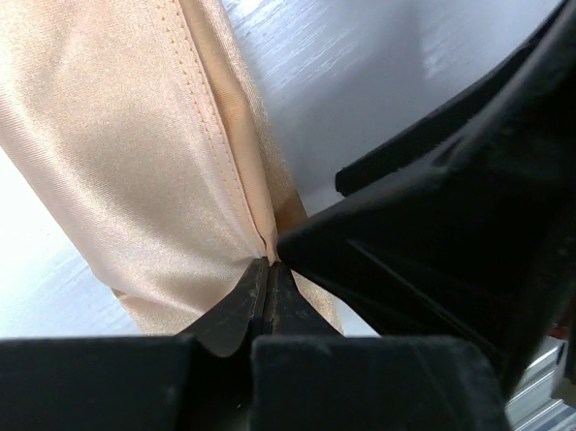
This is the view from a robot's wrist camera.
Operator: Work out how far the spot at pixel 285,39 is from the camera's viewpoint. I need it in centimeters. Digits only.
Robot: 14.3
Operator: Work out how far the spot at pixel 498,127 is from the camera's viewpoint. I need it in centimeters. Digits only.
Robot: 6.6
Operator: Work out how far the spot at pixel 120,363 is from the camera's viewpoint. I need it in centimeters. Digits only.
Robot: 3.2
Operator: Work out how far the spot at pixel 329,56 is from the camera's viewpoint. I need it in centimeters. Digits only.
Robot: 14.8
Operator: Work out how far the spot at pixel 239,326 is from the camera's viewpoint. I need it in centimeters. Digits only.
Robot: 8.1
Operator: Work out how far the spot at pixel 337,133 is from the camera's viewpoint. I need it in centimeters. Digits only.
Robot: 15.8
